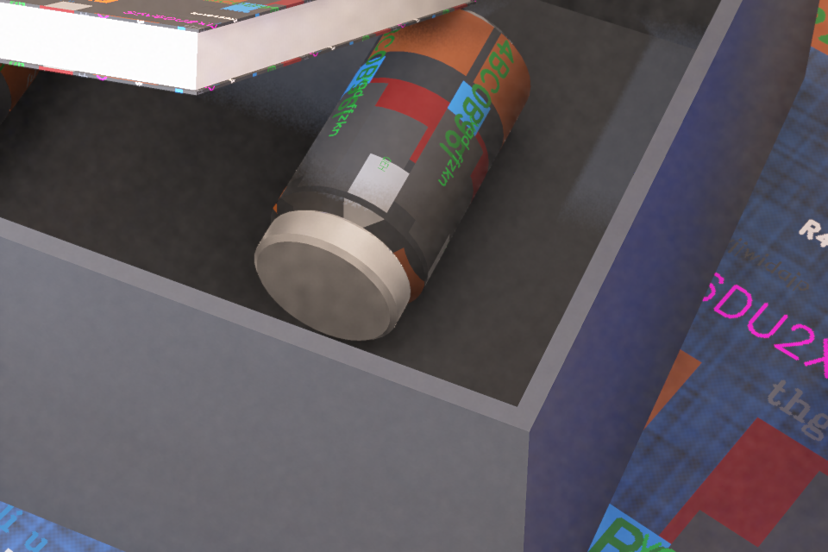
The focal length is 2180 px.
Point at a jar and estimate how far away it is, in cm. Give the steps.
Location: (392, 174)
Edges: (321, 130), (466, 210)
Size in pixels = √((466 − 321)² + (210 − 130)²) = 166 px
True size ≈ 6.0 cm
Distance = focal length × true size ÷ size in pixels = 2180 × 6.0 ÷ 166 = 78.8 cm
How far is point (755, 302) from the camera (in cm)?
80.8
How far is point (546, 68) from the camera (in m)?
0.874
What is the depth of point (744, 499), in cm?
75.8
